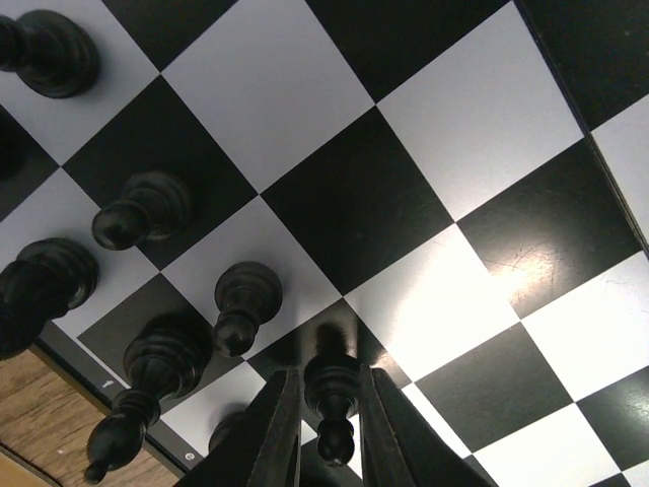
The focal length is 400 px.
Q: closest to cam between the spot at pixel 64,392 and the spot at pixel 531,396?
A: the spot at pixel 531,396
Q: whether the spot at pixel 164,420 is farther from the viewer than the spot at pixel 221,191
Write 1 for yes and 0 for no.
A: 1
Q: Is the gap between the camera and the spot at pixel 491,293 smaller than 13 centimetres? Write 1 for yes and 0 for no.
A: 1
